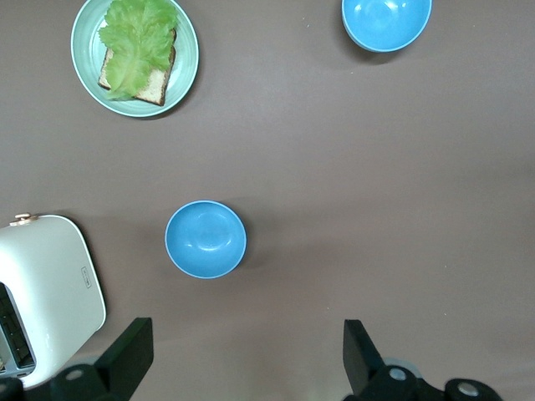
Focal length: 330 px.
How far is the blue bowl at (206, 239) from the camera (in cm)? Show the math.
Physical span ≈ 13.8 cm
Edges: (165, 239), (247, 239)
Apparent span = 247 - 165 = 82 px
Depth = focal length · physical span / apparent span = 330 · 13.8 / 82 = 55.5 cm
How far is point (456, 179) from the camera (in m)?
0.58
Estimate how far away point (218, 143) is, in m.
0.57
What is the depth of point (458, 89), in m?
0.56
